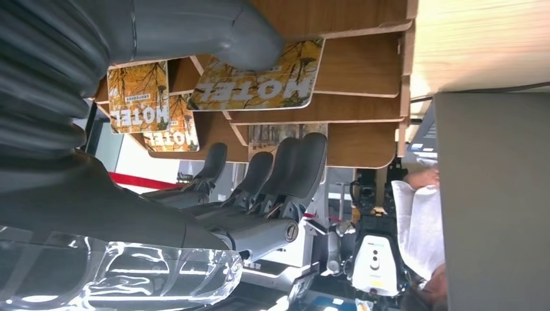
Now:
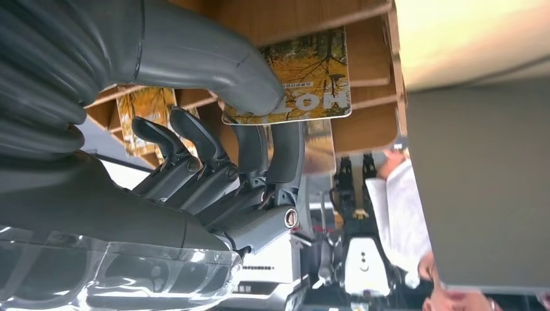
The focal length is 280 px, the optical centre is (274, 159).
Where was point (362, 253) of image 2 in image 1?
[375, 251]
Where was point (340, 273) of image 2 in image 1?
[349, 266]
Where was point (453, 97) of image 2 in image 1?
[500, 104]
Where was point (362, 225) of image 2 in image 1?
[379, 222]
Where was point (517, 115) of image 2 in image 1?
out of view
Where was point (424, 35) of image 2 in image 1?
[476, 26]
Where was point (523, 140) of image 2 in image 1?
out of view
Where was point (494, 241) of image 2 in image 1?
[523, 282]
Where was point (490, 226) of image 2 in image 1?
[520, 263]
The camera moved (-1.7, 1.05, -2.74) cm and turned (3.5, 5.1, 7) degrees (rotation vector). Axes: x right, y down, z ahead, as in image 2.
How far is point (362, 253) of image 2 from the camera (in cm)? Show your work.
Same point in image 1: (375, 251)
Lens distortion: small
With the camera's turn undone = (375, 251) rotated by (-3.5, -5.1, -7) degrees = (361, 256)
Disparity in y = 256 - 253 = 3 px, too small to triangulate
Estimated depth: about 185.6 cm
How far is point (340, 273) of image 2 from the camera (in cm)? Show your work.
Same point in image 1: (349, 266)
Lens distortion: small
With the camera's turn undone = (349, 266) rotated by (-3.5, -5.1, -7) degrees = (338, 275)
Disparity in x = 338 - 340 = -2 px, too small to triangulate
Estimated depth: about 192.1 cm
